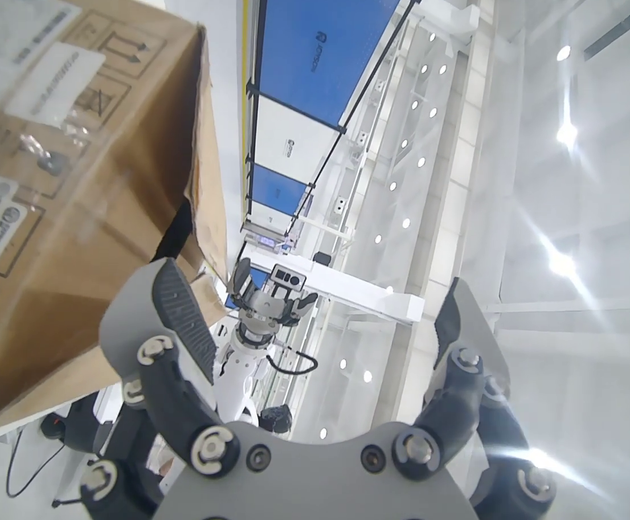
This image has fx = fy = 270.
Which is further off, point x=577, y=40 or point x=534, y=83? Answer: point x=534, y=83
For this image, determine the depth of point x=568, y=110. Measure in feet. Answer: 13.2
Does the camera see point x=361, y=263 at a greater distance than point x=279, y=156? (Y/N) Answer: Y
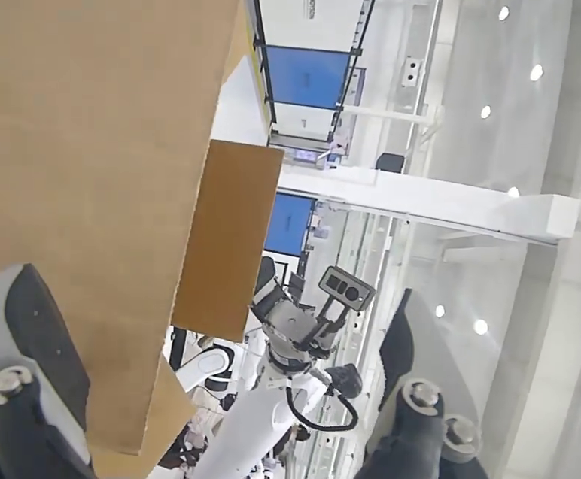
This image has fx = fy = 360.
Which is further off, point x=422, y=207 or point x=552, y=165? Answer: point x=422, y=207
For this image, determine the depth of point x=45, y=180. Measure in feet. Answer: 0.4
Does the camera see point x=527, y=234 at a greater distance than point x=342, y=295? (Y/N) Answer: Y
